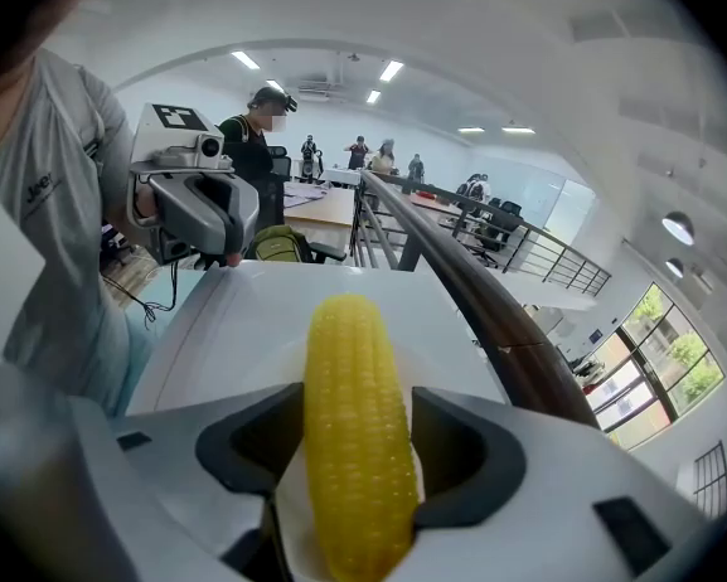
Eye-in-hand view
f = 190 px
Find the depth of the spot at pixel (406,333). [inches]
7.4
So how far away from us is the spot at pixel (227,144) in this picture? [inches]
23.4
Give me the depth of the yellow corn cob near (358,440). [inches]
(Use n/a if it's out of view.)
2.6
